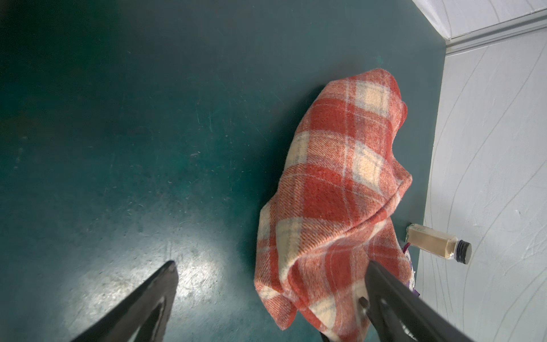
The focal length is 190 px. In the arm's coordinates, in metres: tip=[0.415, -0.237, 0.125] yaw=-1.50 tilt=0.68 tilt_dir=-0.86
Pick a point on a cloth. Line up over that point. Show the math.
Cloth: pixel (325, 227)
Going straight down, the gripper lands at: (206, 215)
Error right in the picture ≈ 0.079 m
Error up in the picture ≈ -0.003 m
Picture right, in the arm's axes = (cos(yaw), sin(yaw)) = (cos(-1.50), sin(-1.50)) = (0.071, -0.997)
Picture up, in the arm's axes = (-sin(yaw), cos(yaw)) = (0.997, 0.071)
Move = error right × picture right + error up × picture up = 0.079 × (0.071, -0.997) + (-0.003) × (0.997, 0.071) = (0.003, -0.079) m
New position = tip + move = (0.415, -0.237) + (0.003, -0.079) = (0.418, -0.316) m
Distance to move = √(0.003² + (-0.079)²) = 0.079 m
Lined up already (within 0.02 m)? 0.079 ≥ 0.02, so no
